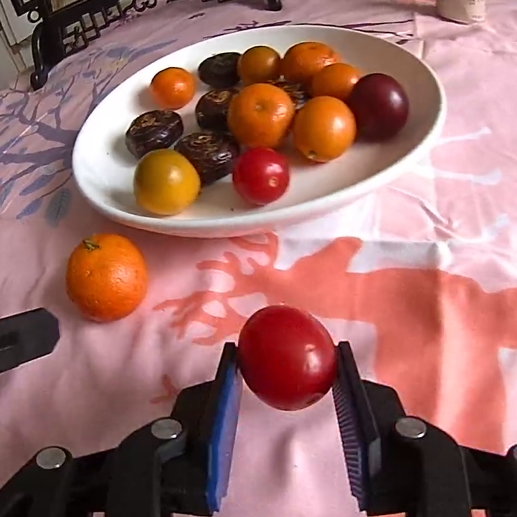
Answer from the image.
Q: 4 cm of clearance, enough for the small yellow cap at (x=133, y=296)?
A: no small yellow cap visible
